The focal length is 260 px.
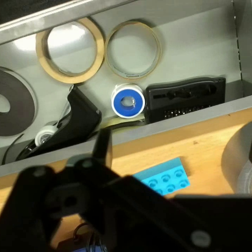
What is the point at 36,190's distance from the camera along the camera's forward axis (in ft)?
0.319

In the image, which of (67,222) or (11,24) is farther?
(67,222)

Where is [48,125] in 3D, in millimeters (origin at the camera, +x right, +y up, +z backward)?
(-132, 1, -447)

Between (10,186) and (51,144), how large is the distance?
9.8 centimetres

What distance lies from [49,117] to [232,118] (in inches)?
11.44

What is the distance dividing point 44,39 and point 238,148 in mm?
304

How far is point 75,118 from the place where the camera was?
1.308 feet

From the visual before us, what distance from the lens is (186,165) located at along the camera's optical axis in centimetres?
31.4

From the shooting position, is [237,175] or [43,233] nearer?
[43,233]

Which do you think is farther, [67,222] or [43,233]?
[67,222]

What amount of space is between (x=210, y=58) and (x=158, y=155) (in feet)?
0.627

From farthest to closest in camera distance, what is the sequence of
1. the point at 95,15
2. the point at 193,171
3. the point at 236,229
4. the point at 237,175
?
the point at 95,15, the point at 193,171, the point at 237,175, the point at 236,229

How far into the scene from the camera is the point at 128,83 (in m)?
0.413

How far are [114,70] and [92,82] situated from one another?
43 millimetres

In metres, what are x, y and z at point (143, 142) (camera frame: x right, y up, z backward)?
(0.023, -0.021, -0.327)

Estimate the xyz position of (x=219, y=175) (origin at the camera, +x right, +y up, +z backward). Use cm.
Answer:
(11.8, -6.2, -32.0)

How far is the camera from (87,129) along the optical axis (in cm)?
40.9

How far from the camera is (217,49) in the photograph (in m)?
0.391

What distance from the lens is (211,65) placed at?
1.317 ft

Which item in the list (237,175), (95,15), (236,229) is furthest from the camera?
(95,15)

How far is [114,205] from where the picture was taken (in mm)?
92

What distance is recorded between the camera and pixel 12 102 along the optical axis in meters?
0.420

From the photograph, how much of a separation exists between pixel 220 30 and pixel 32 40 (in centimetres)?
27.8
